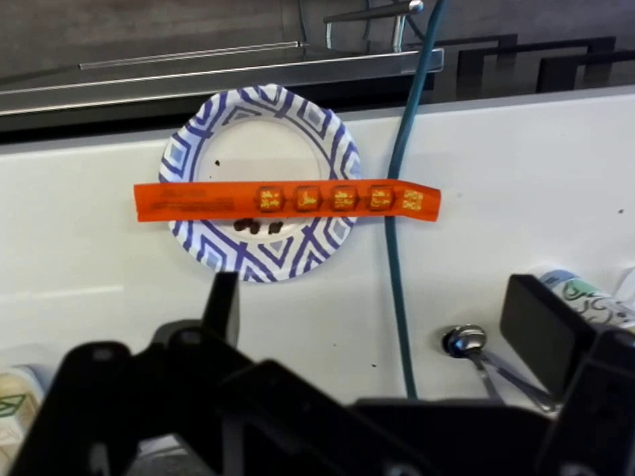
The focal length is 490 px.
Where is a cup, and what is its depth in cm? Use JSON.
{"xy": [589, 299], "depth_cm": 38.0}
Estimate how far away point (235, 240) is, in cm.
40.7
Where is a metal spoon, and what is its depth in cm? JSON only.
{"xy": [466, 340], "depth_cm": 44.7}
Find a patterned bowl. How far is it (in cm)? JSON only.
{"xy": [260, 256], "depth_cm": 40.1}
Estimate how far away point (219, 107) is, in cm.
34.0
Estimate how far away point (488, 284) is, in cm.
44.0
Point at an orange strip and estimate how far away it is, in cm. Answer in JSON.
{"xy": [287, 200], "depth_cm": 36.3}
